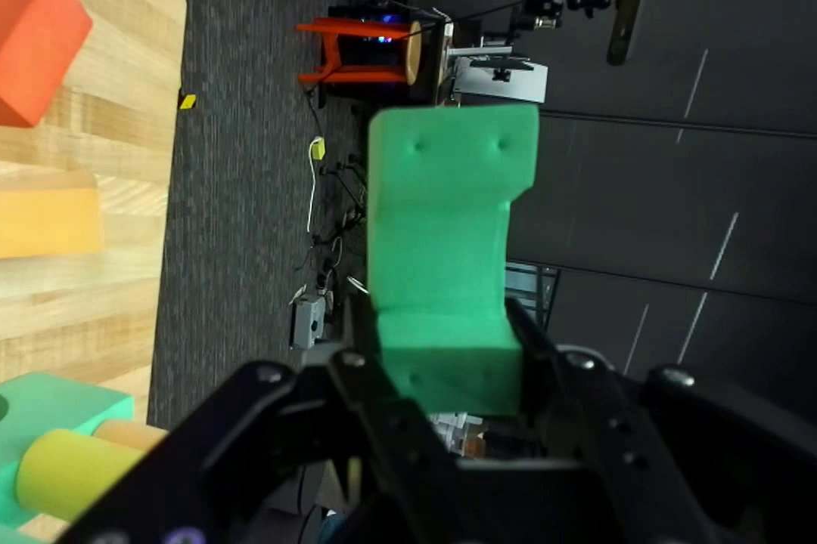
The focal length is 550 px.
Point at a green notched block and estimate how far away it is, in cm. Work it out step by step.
Pixel: (450, 153)
Opposite edges: (448, 411), (454, 108)
Size in pixels = √((454 - 448)² + (411 - 108)²) = 303 px
Actual size ≈ 7.8 cm
Distance from the camera = focal length · actual size / size in pixels = 550 · 7.8 / 303 = 14.2 cm
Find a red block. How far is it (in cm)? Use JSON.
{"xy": [6, 55], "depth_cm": 26.0}
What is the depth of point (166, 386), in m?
2.494
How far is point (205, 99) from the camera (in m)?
2.373
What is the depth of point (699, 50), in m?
4.112
